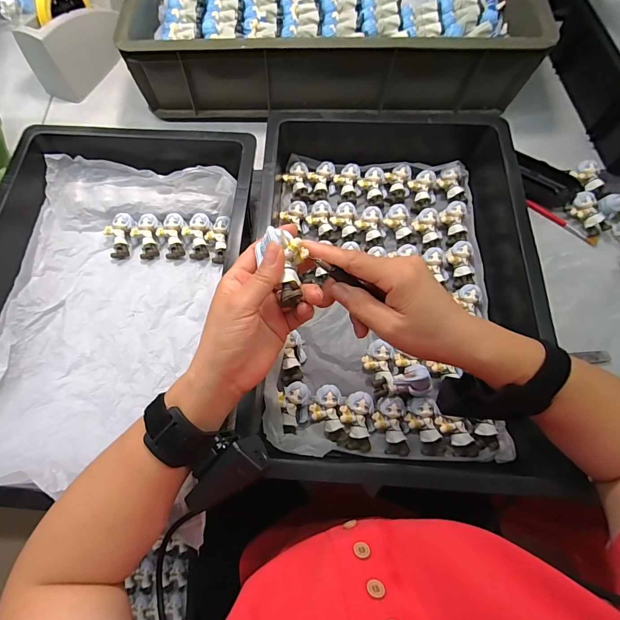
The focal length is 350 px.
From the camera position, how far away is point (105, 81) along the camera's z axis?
57.1 centimetres

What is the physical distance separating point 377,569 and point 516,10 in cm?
72.3

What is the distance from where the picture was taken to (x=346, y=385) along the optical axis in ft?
1.358

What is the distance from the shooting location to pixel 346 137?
52.2 cm

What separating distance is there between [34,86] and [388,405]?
74.1cm

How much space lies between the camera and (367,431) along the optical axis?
15.10 inches

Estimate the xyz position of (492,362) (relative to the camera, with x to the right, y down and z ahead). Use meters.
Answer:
(0.131, 0.039, 0.269)

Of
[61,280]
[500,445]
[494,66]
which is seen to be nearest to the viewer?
[500,445]

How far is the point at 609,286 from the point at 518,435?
0.226m

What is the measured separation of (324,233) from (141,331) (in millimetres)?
264

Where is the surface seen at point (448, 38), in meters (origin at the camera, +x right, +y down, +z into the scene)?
(0.183, -0.364, 0.506)

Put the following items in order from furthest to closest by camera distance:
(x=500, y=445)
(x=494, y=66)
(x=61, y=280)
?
(x=494, y=66), (x=61, y=280), (x=500, y=445)

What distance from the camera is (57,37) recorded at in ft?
1.630

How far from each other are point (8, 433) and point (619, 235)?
746mm

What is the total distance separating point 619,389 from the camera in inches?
11.07

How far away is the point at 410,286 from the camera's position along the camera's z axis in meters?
0.255

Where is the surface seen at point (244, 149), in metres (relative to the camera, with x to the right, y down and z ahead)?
(-0.082, -0.195, 0.433)

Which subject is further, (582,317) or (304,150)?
(304,150)

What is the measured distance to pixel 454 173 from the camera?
1.642 ft

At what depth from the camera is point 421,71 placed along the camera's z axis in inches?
21.99

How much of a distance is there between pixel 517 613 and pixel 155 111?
2.273 ft

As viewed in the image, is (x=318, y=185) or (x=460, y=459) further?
(x=318, y=185)
